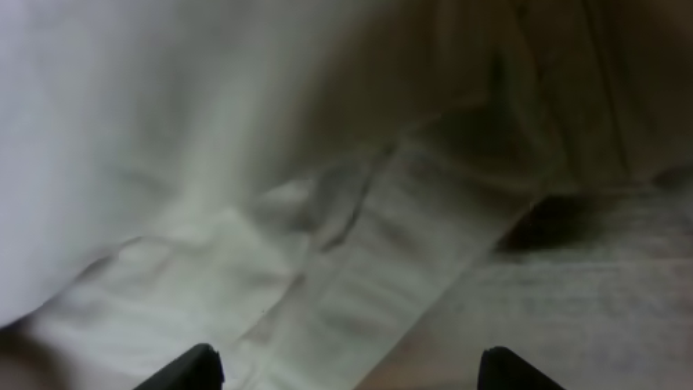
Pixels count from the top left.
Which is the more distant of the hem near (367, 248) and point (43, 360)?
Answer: Point (43, 360) is more distant.
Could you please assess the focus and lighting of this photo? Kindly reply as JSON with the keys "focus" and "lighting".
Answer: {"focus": "soft and blurry", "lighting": "dim, with darker areas towards the right side"}
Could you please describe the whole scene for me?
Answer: The photo is a blurry close-up of pale, crumpled fabric with folds and seams, lying over a greyish-brown surface that shows at the lower right. The tips of two dark gripper fingers appear at the bottom edge.
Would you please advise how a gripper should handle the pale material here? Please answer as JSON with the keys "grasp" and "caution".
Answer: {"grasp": "pinch a raised fold or a loose edge gently between the two fingers", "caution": "lift slowly, as the layers overlap and more than one may be caught"}
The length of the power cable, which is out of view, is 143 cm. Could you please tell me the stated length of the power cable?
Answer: It is 143 cm.
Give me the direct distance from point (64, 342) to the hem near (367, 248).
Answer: Around 0.149 meters, point to point.
